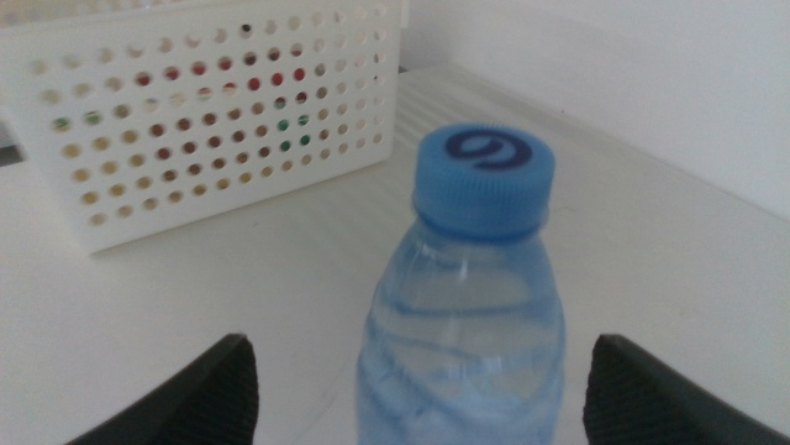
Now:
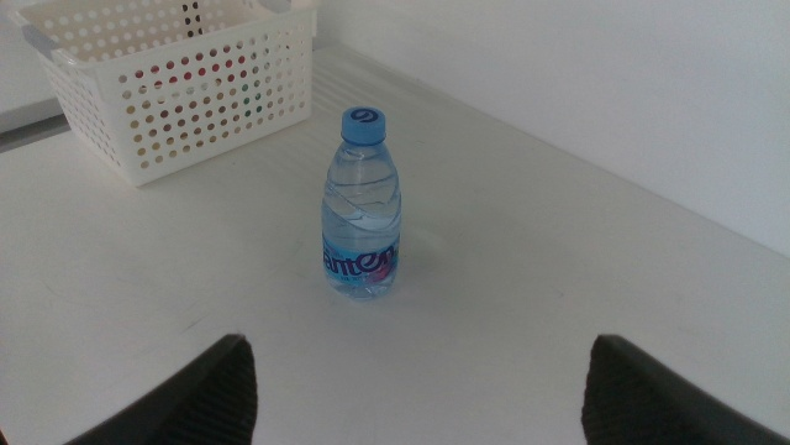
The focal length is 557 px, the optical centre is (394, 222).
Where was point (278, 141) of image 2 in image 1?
[333, 193]
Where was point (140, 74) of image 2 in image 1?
[75, 62]
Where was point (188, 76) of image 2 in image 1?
[173, 72]
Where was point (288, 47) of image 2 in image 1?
[358, 42]
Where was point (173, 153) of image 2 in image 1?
[151, 204]
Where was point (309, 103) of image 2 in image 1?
[389, 136]
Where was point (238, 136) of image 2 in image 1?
[269, 182]
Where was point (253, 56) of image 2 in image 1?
[296, 50]
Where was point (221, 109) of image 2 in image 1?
[237, 135]
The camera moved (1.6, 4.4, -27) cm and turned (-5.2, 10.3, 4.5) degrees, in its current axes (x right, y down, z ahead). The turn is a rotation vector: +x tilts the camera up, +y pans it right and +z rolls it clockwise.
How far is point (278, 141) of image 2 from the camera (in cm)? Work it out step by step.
Same point in image 1: (333, 193)
Lens distortion: small
With the camera's turn undone = (333, 193) rotated by (5.2, -10.3, -4.5) degrees = (223, 149)
Disparity in x = 223 - 278 = -55 px
Pixels from centre = 223 - 394 = -171 px
Depth = (focal length · move right - pixels from centre · move ahead) / disparity = (557 · 1.6 - (-171) · (-27)) / (-55) = (891.2 - 4617) / (-55) = -3725.8 / (-55) = 67.7 cm
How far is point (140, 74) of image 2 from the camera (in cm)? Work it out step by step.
Same point in image 1: (75, 62)
Lens distortion: small
With the camera's turn undone = (75, 62) rotated by (5.2, -10.3, -4.5) degrees = (-105, 13)
Disparity in x = -105 - 140 = -245 px
Pixels from centre = -105 - 394 = -499 px
Depth = (focal length · move right - pixels from centre · move ahead) / disparity = (557 · 1.6 - (-499) · (-27)) / (-245) = (891.2 - 13473) / (-245) = -12581.8 / (-245) = 51.4 cm
